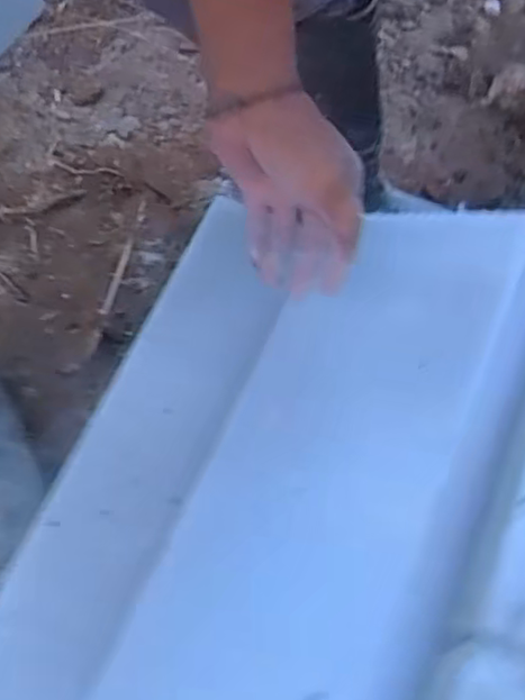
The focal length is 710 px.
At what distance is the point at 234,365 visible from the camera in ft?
2.116

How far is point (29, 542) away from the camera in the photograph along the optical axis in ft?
2.126

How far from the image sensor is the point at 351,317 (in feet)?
2.035

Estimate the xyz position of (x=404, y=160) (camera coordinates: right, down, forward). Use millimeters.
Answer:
(185, -248, 959)

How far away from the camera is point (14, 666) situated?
0.589 metres

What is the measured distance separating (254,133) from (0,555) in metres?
0.476

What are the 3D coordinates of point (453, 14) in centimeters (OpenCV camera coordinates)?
(27.7, -48.7, 107.8)

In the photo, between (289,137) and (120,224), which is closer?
(289,137)

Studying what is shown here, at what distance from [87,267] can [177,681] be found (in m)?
0.543

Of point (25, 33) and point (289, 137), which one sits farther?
point (25, 33)

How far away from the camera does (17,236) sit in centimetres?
91.2

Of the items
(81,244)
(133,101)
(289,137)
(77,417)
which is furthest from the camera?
(133,101)

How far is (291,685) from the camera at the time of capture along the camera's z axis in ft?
1.521

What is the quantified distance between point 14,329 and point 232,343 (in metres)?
0.341

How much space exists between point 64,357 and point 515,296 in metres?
0.517

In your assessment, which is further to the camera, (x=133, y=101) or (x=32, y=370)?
(x=133, y=101)

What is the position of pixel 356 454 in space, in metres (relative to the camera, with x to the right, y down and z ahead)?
(0.071, 0.079, 0.536)

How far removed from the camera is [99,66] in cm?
105.9

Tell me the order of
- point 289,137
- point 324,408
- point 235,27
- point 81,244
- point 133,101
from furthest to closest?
1. point 133,101
2. point 81,244
3. point 324,408
4. point 289,137
5. point 235,27

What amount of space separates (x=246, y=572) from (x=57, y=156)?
66.0 cm

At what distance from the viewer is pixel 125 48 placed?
1.075 meters

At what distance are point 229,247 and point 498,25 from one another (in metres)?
0.611

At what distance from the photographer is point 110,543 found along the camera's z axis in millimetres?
629
